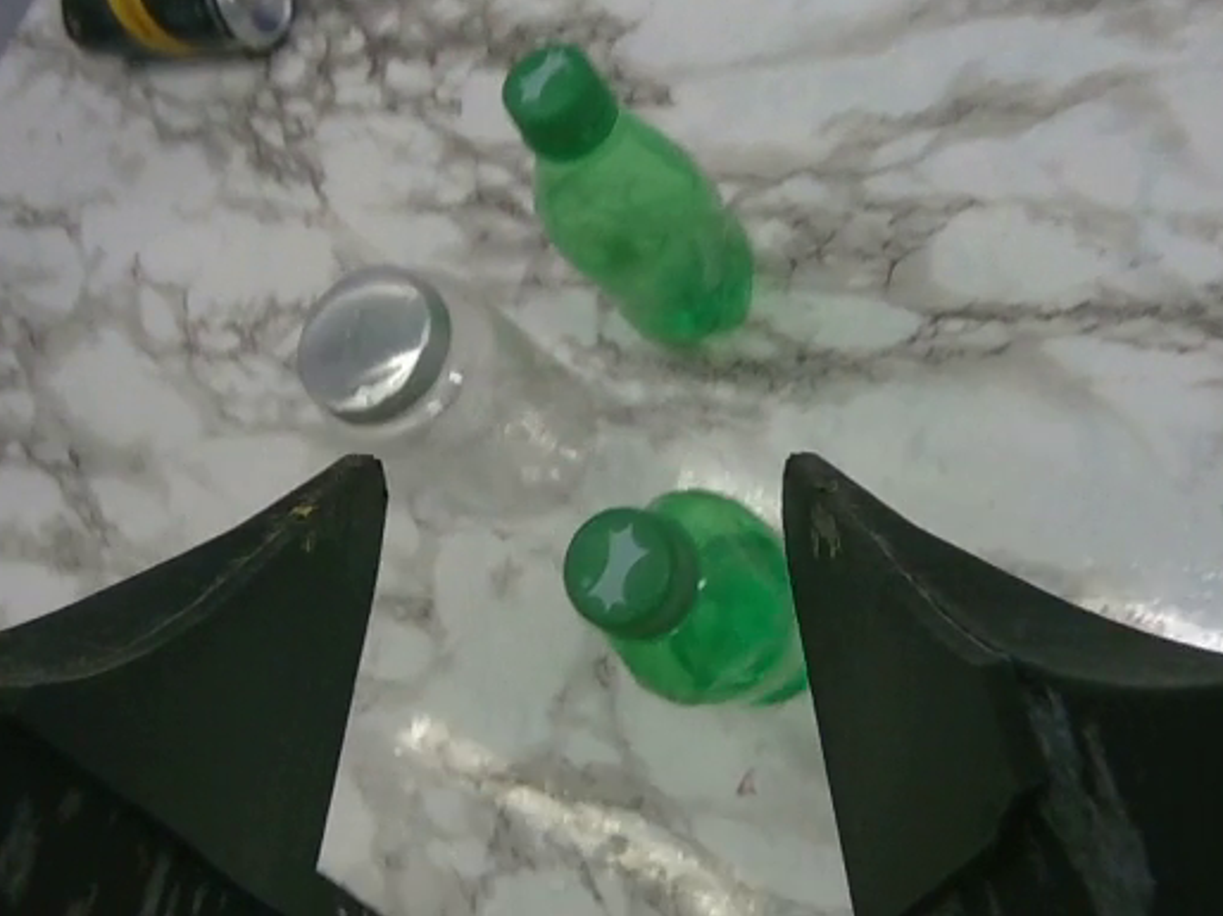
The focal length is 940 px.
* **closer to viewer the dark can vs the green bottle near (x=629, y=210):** green bottle
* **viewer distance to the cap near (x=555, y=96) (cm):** 27
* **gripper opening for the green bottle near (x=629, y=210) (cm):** 5
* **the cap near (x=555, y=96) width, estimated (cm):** 3
